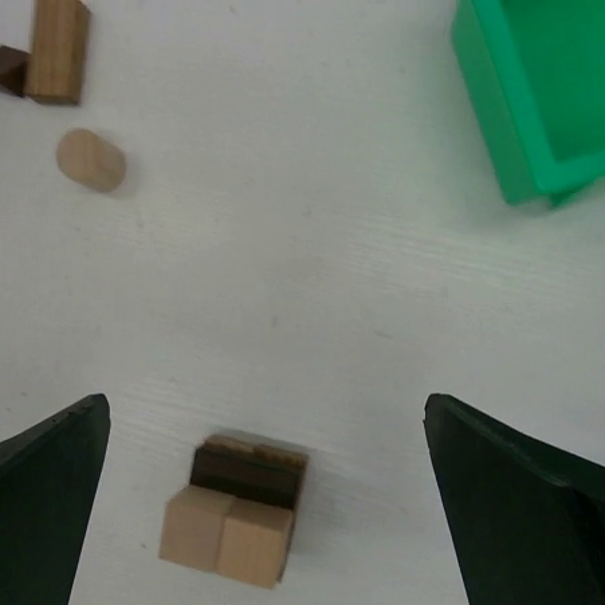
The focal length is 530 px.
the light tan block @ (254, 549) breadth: 0.031 m.
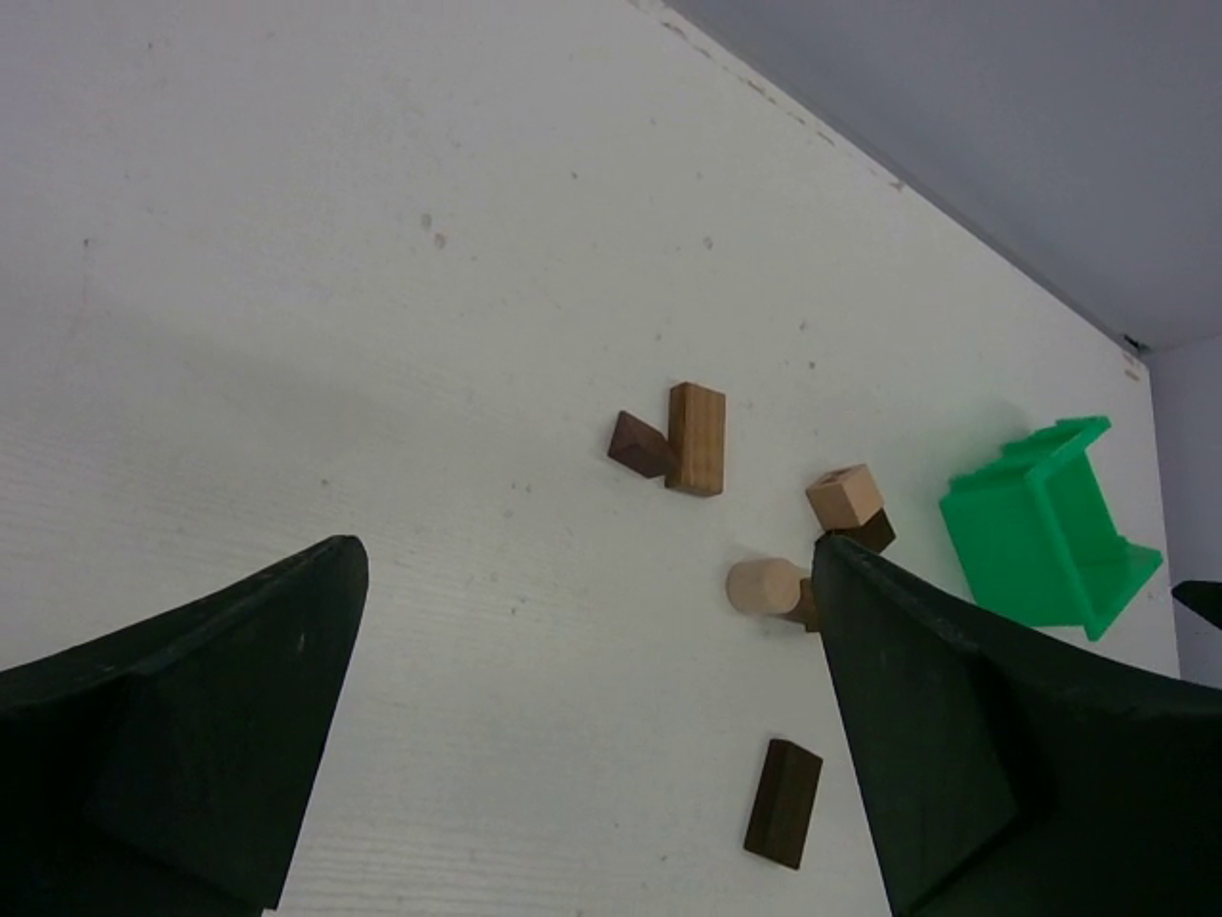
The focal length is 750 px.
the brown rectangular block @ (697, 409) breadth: 0.032 m.
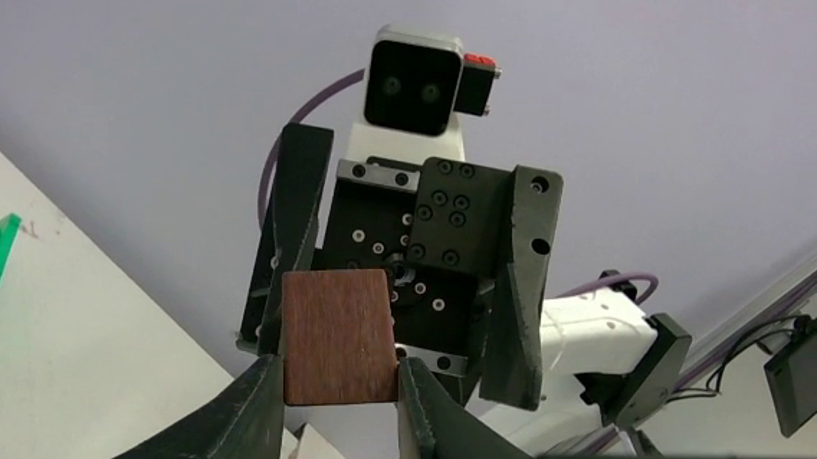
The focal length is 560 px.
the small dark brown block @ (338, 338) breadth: 0.030 m.
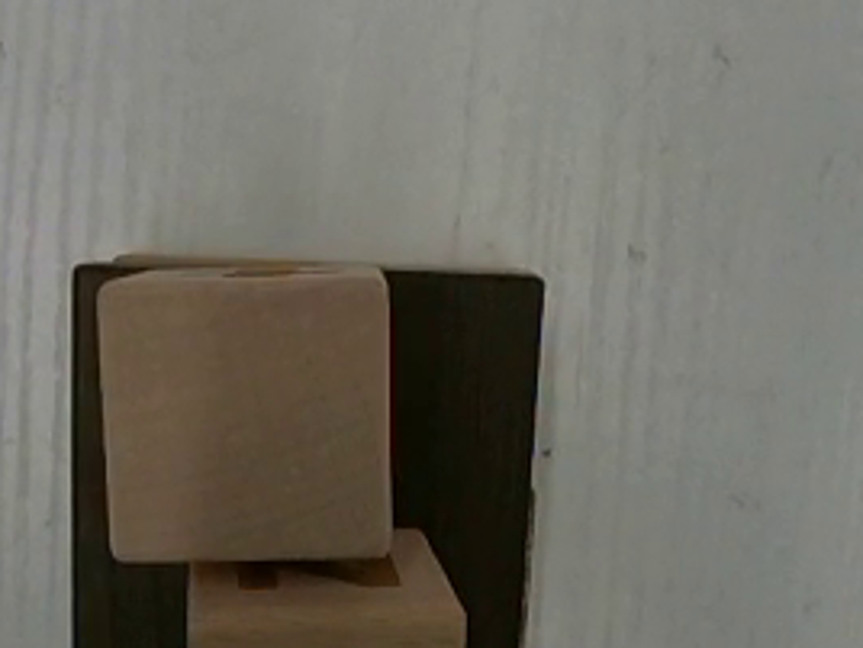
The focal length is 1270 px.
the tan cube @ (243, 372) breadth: 0.029 m.
